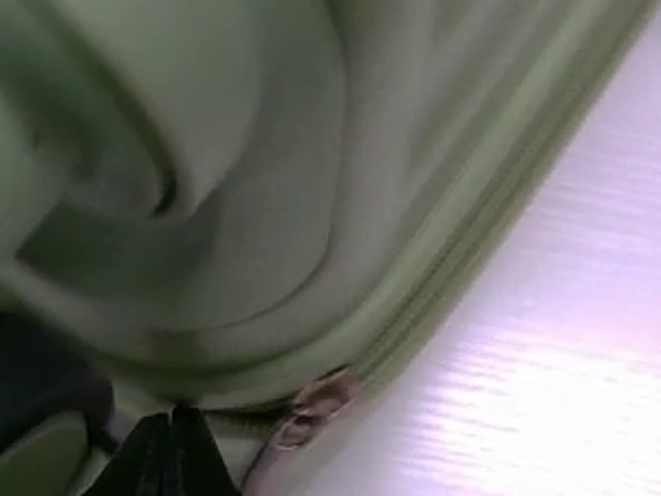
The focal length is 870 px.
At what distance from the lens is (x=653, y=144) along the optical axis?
0.328 meters

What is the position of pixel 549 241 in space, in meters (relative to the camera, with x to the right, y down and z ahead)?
(0.075, -0.002, 0.309)

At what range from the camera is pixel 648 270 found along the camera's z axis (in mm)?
306

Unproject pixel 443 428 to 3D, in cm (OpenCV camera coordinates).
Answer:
(3.6, 5.7, 27.7)

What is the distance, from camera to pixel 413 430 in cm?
27.5

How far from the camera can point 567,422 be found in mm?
281

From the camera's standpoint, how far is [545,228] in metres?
0.311

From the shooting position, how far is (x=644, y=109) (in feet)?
1.099

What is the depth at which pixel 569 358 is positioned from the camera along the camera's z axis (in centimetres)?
29.0

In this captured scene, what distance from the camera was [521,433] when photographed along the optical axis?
278 mm

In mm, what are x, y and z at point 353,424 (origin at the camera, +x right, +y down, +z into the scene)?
(8, 56, 275)

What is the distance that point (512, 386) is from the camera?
285 millimetres
